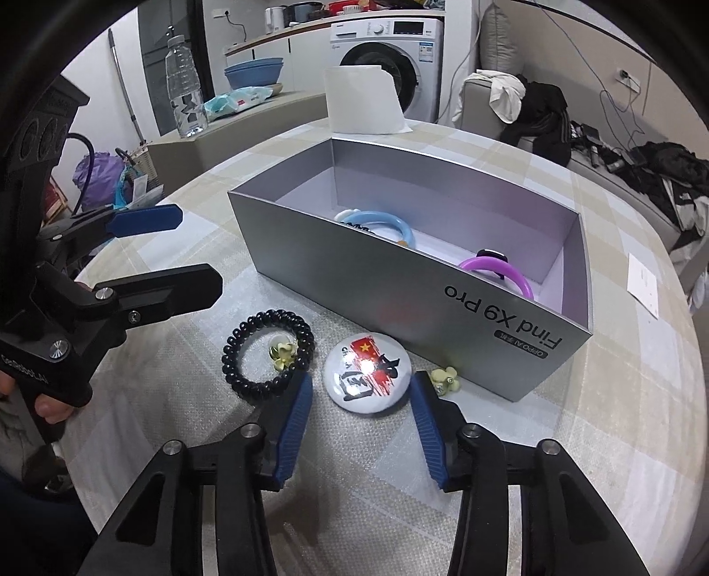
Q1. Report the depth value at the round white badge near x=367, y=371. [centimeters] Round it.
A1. About 12 cm.

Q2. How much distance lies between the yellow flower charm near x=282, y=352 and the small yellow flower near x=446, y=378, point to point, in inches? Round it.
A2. About 3 in apart.

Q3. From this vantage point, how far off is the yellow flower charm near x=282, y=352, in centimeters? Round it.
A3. Estimated at 13 cm.

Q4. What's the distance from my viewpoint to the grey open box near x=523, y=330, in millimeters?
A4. 84 mm, roughly.

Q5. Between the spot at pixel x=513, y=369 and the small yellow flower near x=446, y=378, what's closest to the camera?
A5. The spot at pixel x=513, y=369, I think.

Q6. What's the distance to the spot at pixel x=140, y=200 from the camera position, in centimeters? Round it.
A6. About 29 cm from the camera.

